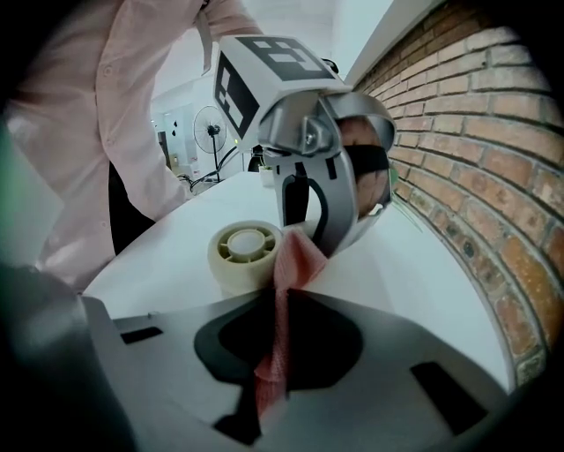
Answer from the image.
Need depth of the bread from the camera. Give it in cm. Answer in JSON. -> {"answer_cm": null}
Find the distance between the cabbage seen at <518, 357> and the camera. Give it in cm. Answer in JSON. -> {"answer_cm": null}
